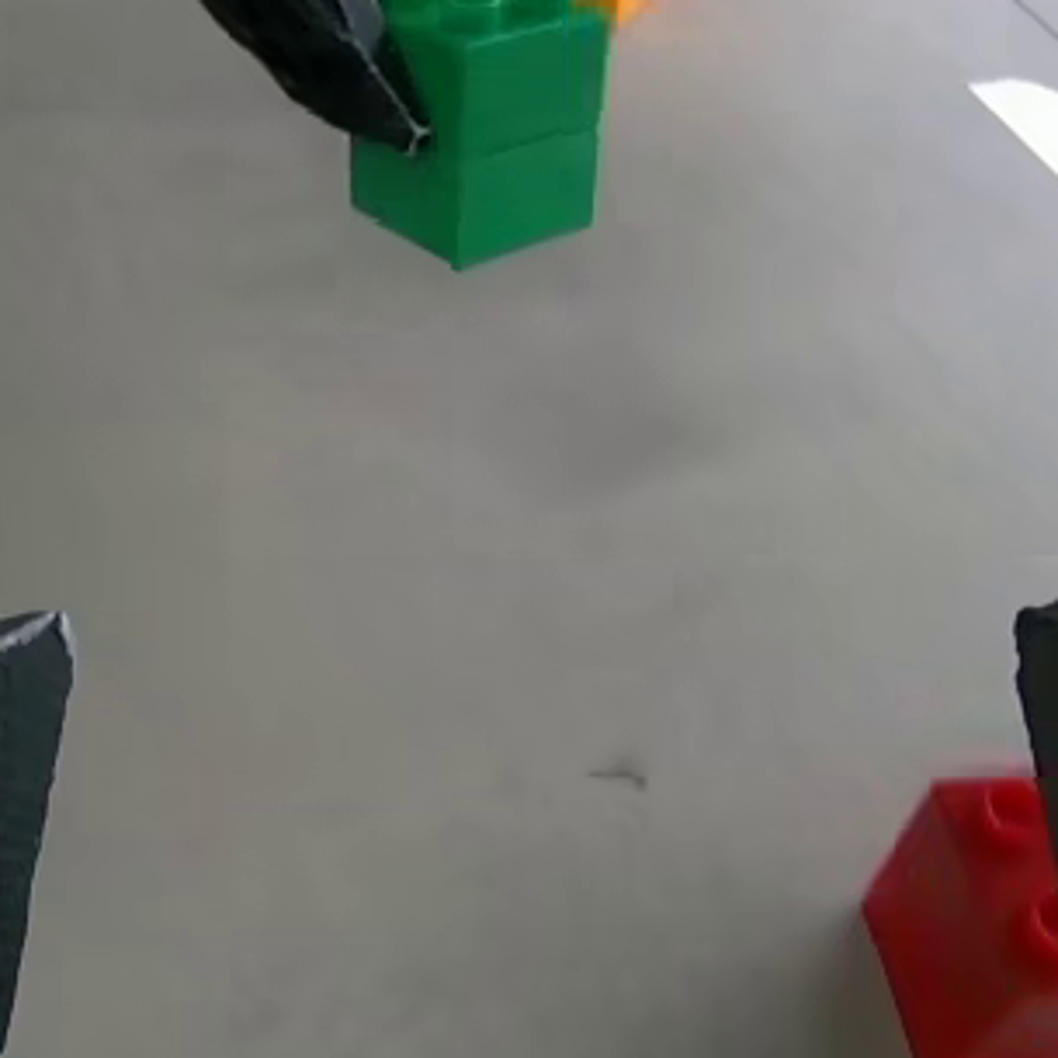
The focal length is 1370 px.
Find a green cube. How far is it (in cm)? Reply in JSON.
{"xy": [487, 206], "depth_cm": 25.8}
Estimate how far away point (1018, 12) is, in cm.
38.2
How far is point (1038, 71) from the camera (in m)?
0.362
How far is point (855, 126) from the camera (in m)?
0.341
